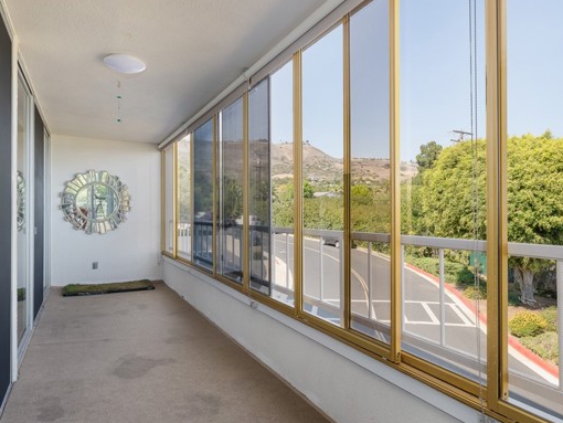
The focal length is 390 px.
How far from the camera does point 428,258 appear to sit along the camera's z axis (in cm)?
240

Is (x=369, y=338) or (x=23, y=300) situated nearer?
(x=369, y=338)

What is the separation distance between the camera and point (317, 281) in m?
3.19

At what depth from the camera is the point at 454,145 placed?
1927mm

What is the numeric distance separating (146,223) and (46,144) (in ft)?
6.92

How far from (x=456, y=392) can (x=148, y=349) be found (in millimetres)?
2878

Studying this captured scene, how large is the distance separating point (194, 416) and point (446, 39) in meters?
2.57

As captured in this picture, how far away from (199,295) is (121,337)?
1.21 metres

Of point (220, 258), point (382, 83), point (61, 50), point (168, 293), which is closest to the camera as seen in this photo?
point (382, 83)

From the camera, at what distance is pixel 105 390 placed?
2.84m

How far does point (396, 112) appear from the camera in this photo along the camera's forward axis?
1.98 m

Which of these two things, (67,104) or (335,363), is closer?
(335,363)

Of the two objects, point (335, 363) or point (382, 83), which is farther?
point (335, 363)

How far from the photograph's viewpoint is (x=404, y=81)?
2.00 m

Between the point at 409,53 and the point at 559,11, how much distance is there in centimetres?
64

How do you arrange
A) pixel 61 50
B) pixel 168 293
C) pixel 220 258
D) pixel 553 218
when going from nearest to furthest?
pixel 553 218
pixel 61 50
pixel 220 258
pixel 168 293

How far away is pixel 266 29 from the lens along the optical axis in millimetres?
2823

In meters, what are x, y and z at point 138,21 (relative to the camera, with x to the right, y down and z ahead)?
(-0.99, -1.31, 2.69)

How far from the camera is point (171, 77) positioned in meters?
3.81

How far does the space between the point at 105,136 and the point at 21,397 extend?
4.84 m

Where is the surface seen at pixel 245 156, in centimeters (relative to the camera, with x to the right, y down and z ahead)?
(-34, -52, 373)

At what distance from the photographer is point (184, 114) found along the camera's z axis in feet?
17.1

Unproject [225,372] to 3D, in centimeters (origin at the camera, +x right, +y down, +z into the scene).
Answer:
(-44, 128, 316)
